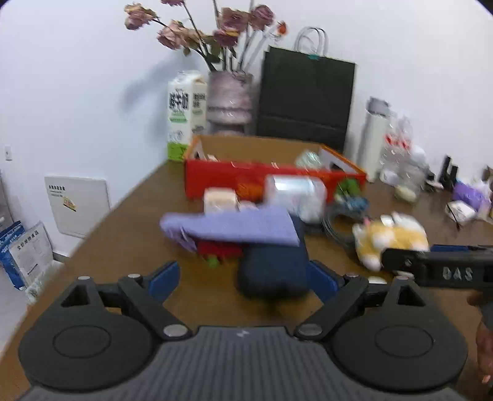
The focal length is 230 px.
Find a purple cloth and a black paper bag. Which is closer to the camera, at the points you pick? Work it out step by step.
Purple cloth: pixel (234, 227), depth ≈ 23.1 cm
Black paper bag: pixel (305, 96), depth ≈ 54.3 cm
Compare the depths: 23.1 < 54.3
Closer to the camera: purple cloth
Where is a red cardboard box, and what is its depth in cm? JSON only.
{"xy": [221, 175], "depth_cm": 35.0}
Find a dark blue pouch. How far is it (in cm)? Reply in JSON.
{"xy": [274, 265], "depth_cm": 20.5}
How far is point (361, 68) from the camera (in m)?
0.566
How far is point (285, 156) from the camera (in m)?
0.572
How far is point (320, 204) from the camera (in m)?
0.321
